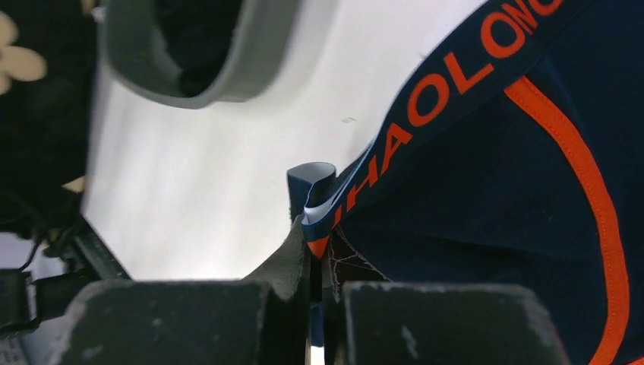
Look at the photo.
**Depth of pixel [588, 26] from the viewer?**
The camera is 165 mm from pixel [588, 26].

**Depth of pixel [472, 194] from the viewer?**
The camera is 192 mm from pixel [472, 194].

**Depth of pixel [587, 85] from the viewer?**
The camera is 167 mm from pixel [587, 85].

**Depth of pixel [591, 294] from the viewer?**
The camera is 165 mm from pixel [591, 294].

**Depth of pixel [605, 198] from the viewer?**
The camera is 162 mm from pixel [605, 198].

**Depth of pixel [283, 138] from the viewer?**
The camera is 287 mm from pixel [283, 138].

